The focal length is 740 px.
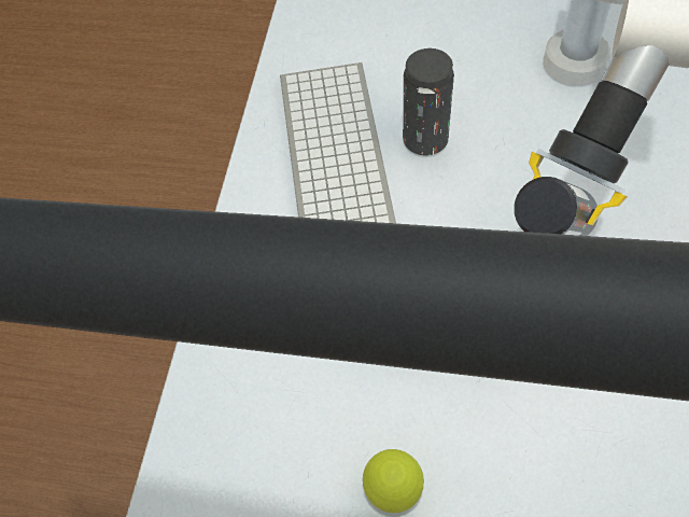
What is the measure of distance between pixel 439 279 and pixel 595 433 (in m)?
0.729

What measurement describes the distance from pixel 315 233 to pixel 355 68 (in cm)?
97.3

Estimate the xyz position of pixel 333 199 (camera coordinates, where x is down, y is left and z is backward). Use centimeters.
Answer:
(-8.1, 1.6, -102.8)

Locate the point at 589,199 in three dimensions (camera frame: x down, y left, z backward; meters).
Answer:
(-0.066, -0.274, -0.843)

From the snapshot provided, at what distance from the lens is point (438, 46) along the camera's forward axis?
1.185 m

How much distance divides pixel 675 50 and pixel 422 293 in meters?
0.683

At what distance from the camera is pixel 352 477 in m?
0.847

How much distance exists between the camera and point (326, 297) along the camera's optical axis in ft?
0.689

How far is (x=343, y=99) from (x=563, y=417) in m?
0.553

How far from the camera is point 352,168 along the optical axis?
1.055 meters

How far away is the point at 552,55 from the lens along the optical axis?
1112 millimetres

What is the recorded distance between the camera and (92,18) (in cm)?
219.8

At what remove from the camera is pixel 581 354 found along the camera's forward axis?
196mm

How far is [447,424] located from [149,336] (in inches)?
26.72

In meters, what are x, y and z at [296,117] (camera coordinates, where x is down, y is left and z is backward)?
(-0.209, 0.071, -1.106)

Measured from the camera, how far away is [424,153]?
3.493ft

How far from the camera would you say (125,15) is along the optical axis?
219.6 centimetres
